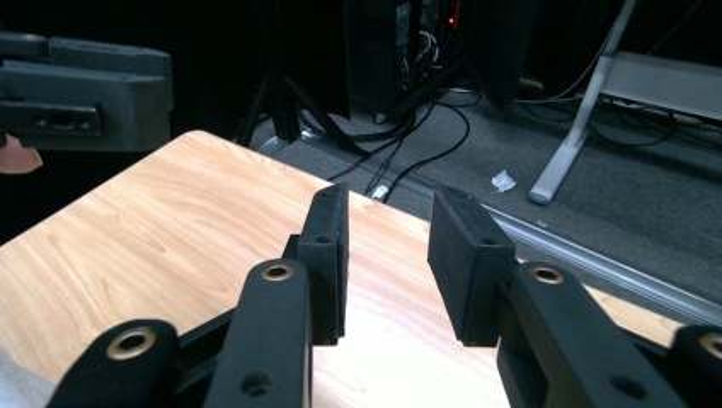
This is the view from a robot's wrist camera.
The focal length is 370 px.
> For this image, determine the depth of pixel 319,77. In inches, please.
56.7 inches.
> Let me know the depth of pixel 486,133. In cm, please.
It's roughly 156.1 centimeters from the lens.
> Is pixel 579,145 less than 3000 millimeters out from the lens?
Yes
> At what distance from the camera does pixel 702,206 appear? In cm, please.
Maybe 117.9 centimeters.
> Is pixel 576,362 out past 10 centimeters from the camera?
No
